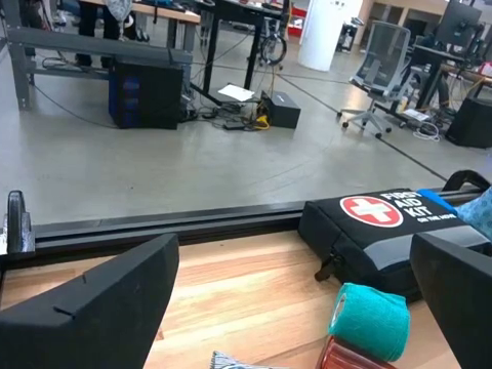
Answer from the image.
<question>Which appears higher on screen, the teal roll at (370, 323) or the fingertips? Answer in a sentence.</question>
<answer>The fingertips are higher in the shot.</answer>
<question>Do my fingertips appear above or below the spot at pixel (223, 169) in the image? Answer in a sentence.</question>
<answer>In the image, the fingertips are below the spot at pixel (223, 169).</answer>
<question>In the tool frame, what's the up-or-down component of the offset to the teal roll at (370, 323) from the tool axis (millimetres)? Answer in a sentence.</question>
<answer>In the wrist camera image, the vertical offset of the teal roll at (370, 323) from the gripper's pointing line is 127 mm down.</answer>
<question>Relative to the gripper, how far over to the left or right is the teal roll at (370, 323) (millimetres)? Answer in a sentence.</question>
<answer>The lateral offset of the teal roll at (370, 323) from the gripper fingertips is 68 mm right.</answer>
